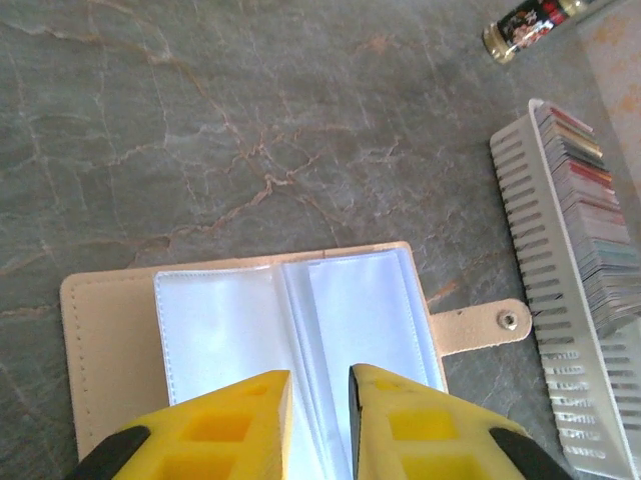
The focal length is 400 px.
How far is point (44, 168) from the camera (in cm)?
12.4
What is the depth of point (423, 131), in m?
0.267
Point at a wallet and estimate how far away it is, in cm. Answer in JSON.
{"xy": [123, 377], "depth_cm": 12.1}
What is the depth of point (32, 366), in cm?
10.8
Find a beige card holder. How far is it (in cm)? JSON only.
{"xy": [110, 322], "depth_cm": 12.2}
